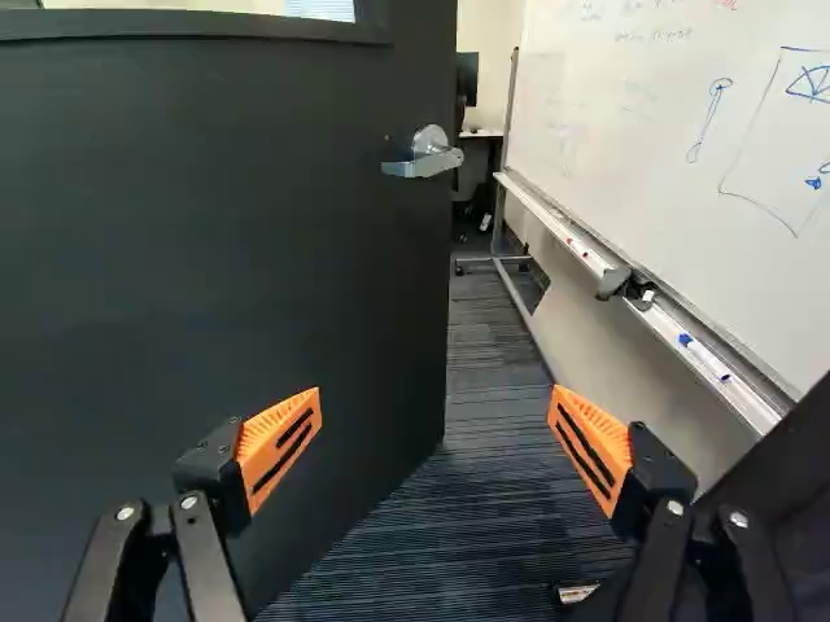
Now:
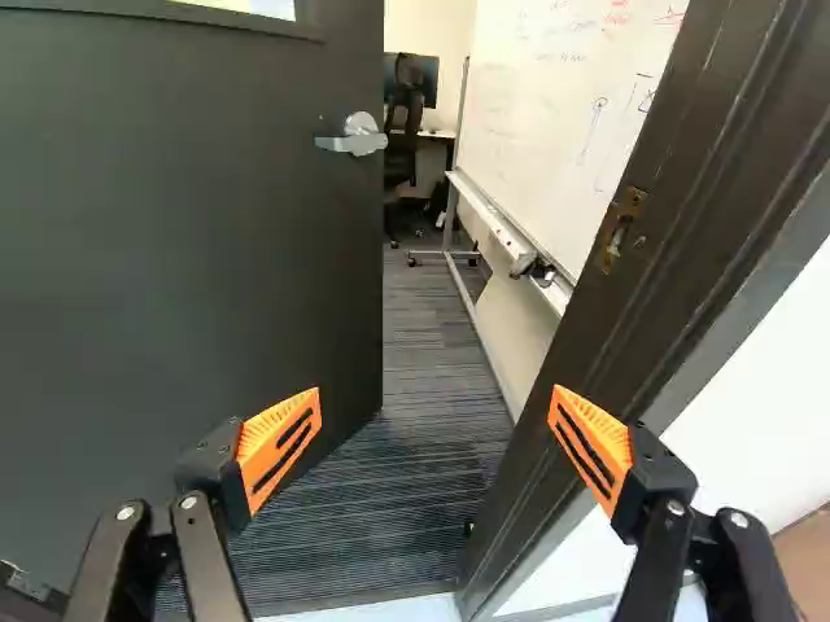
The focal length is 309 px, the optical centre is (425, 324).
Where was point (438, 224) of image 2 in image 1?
[483, 228]
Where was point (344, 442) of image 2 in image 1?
[406, 478]
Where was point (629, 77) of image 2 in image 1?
[768, 52]
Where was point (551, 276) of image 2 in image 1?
[651, 296]
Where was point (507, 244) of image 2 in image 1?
[583, 255]
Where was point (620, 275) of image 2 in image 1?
out of view
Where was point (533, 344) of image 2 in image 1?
[616, 364]
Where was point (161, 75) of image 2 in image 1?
[206, 109]
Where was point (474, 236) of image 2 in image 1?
[523, 239]
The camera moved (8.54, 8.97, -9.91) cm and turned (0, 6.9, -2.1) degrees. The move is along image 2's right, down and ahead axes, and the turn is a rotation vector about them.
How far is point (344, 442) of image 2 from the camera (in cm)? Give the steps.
Same point in image 1: (406, 478)
Lens distortion: small
Without the rotation = (406, 478) rotated by (0, -6.9, 2.1) degrees = (362, 479)
Parallax in y = 479 - 442 = 37 px
Pixels from centre = 479 - 324 = 155 px
Depth = (focal length · move down - pixels from centre · move ahead) / parallax = (309 · 8.97 - 155 · (-9.91)) / 37 = (2771.73 - (-1536.05)) / 37 = 4307.78 / 37 = 116.4 cm
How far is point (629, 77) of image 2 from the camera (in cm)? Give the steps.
Same point in image 1: (768, 52)
Lens distortion: too large to triangulate
Estimated depth ≈ 61.1 cm
